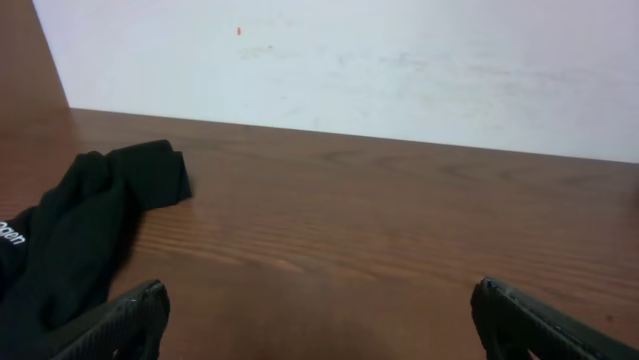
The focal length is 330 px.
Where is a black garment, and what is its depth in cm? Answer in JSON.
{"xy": [63, 239], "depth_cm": 27.0}
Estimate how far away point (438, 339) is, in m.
0.269
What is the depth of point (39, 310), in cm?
23.3
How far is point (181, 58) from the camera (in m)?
0.578
